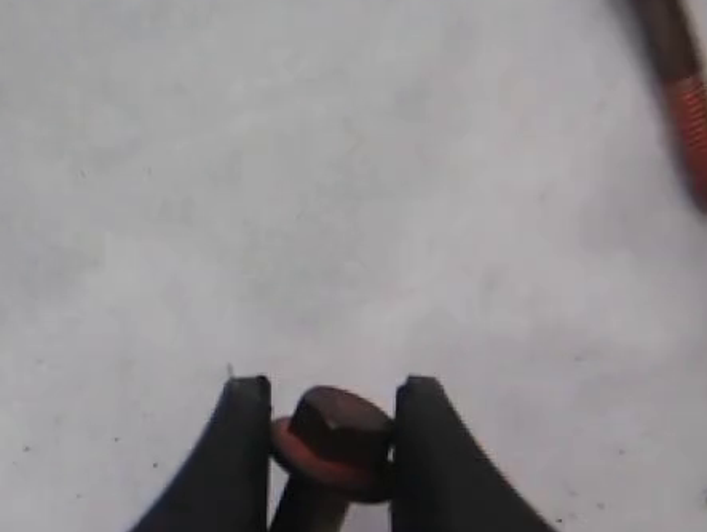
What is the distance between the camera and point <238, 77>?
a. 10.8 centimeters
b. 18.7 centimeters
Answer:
b
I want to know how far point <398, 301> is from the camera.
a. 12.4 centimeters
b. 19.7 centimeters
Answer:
b
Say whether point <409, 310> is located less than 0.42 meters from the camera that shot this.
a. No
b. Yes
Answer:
b
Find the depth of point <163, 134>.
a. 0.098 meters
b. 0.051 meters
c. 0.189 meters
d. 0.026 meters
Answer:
c
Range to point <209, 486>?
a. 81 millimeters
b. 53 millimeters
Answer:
a
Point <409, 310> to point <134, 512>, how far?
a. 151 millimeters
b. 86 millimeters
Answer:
b
